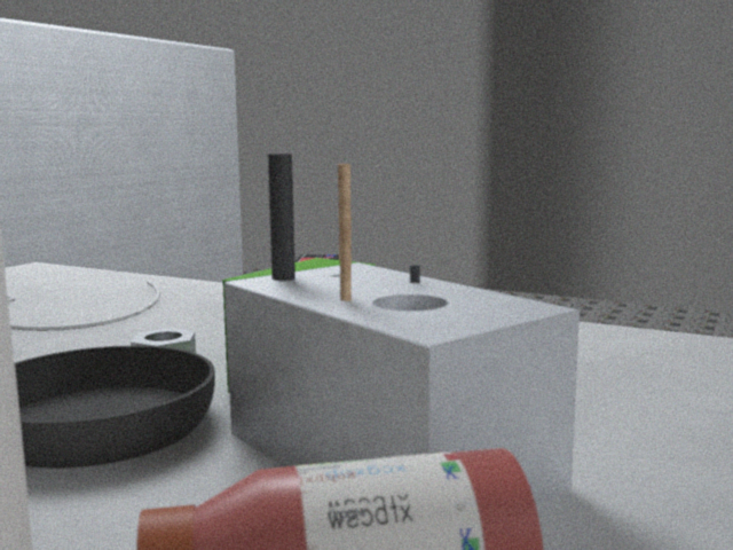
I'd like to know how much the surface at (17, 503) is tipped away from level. 90 deg.
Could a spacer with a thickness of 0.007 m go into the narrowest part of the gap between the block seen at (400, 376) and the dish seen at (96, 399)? Yes.
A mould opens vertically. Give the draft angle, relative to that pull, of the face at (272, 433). 0 deg.
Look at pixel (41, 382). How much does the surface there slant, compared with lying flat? 72 deg.
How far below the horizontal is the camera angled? 11 deg.
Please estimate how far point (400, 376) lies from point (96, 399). 0.198 m.
